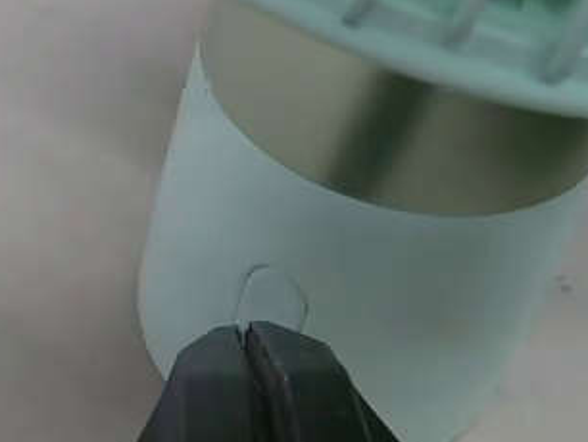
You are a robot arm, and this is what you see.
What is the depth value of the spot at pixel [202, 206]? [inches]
About 4.6 inches
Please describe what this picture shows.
The picture shows a close view of a dark gripper at a pale blue-green object with a shiny metallic band and a ribbed top section, resting on a light greyish surface.
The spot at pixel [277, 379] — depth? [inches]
About 3.2 inches
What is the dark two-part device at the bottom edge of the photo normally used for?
Gripping and holding objects
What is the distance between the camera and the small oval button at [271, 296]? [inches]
About 4.6 inches
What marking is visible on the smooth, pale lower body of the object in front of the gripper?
A rounded, oval-like outline is visible on its surface.
